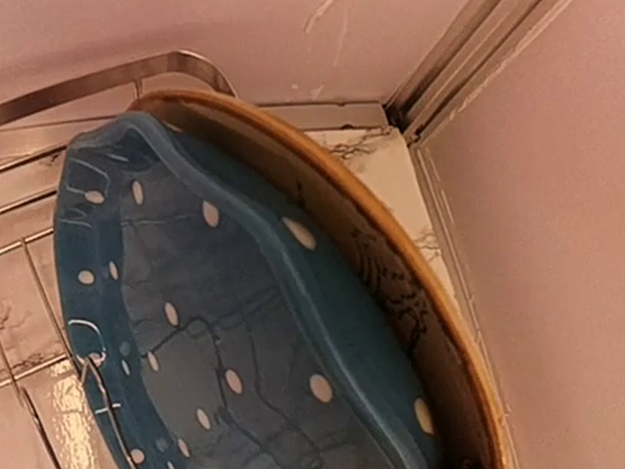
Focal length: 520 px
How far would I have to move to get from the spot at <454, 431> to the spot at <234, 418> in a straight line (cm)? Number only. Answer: 7.7
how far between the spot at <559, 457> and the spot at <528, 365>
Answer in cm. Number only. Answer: 6.7
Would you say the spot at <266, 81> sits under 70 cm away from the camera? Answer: Yes
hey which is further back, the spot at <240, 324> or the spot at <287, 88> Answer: spot at <287, 88>
